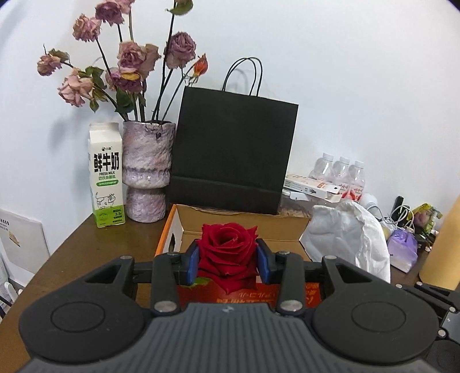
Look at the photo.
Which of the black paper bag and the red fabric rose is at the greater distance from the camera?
The black paper bag.
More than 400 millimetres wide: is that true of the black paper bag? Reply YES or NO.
NO.
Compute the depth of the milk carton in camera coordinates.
Roughly 377 millimetres.
